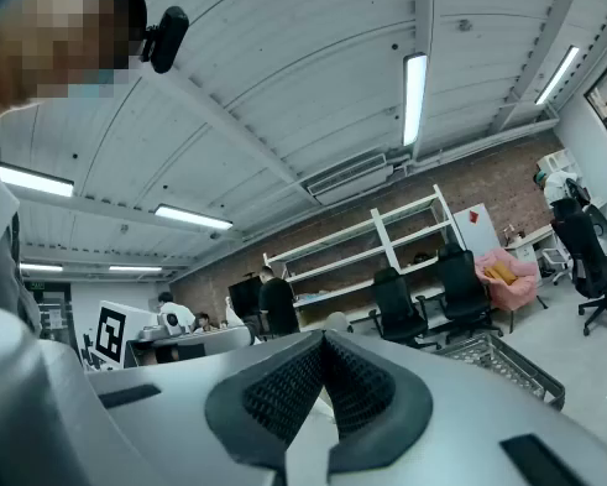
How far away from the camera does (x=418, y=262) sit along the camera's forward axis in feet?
7.723

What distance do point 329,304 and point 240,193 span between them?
2396mm

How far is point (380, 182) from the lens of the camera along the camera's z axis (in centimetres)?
294.7

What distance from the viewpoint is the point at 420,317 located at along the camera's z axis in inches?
70.87

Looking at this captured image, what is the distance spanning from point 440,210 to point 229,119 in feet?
10.370

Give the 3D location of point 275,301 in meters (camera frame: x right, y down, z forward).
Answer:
(-0.365, 0.727, 2.309)

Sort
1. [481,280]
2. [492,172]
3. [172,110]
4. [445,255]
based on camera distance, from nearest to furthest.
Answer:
[172,110]
[481,280]
[445,255]
[492,172]

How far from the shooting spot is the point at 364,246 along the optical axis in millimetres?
3141

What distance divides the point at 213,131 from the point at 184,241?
3.012 m

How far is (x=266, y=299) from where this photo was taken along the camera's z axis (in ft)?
7.590

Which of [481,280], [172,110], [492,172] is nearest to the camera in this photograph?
[172,110]

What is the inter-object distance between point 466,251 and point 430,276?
0.873 meters

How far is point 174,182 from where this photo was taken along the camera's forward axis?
2.158 m

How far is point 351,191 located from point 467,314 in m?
2.467

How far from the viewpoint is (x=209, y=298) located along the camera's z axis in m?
4.688

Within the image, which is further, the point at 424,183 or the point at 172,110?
the point at 424,183

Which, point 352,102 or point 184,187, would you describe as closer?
point 352,102

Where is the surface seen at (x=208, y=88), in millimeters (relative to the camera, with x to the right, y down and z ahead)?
(-816, -1247, 1216)

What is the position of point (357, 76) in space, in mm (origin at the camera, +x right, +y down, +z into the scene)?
(460, -1570, 1356)

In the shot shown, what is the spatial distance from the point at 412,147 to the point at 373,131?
85.8 centimetres

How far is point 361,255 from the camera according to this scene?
100.16 inches

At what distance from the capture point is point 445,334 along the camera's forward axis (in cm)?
183.8

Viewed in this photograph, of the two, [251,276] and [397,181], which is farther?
[251,276]
